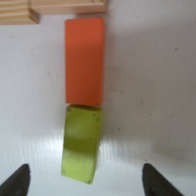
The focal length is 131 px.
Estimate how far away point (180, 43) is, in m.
0.100
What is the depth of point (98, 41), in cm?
9.9
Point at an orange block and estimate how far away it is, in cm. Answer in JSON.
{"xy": [84, 61], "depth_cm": 10.4}
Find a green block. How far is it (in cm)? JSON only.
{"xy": [81, 143], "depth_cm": 11.4}
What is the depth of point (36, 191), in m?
0.150
